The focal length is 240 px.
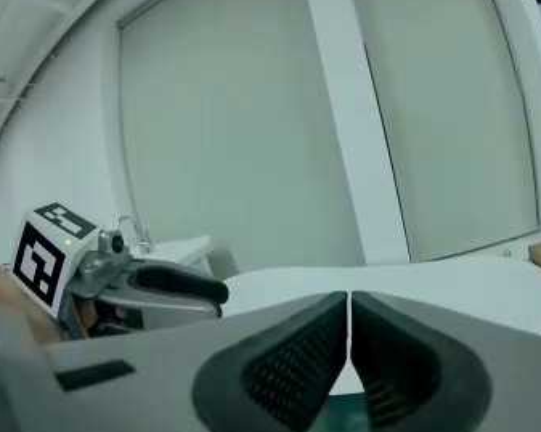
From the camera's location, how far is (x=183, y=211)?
164.0cm

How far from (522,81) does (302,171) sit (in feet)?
4.190

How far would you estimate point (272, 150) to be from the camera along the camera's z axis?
4.231ft

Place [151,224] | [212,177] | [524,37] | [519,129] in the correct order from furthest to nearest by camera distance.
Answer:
[151,224], [212,177], [519,129], [524,37]

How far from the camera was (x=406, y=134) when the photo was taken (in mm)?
995

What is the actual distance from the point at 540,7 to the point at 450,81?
87.2 centimetres

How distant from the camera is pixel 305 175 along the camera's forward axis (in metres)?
1.251

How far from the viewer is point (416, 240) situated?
3.664ft

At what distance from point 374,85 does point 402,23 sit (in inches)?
15.10

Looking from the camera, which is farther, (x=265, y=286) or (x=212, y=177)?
(x=212, y=177)

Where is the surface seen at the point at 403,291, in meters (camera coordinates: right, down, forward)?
(0.561, 0.360, 0.966)

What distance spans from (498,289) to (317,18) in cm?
146.6

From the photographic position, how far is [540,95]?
1.820 feet

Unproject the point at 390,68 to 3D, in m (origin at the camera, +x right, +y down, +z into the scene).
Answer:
(0.554, -0.723, 0.936)

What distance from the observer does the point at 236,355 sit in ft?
0.220

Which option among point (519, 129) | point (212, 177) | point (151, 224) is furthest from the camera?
point (151, 224)

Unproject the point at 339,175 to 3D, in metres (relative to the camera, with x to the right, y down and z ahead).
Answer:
(0.342, -0.198, 1.181)

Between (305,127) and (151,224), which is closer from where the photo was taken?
(305,127)

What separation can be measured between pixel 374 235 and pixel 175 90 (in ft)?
4.798

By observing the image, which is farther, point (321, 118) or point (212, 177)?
point (212, 177)

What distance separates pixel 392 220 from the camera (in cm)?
98.5

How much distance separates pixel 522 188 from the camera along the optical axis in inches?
31.63

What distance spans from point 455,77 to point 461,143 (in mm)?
346
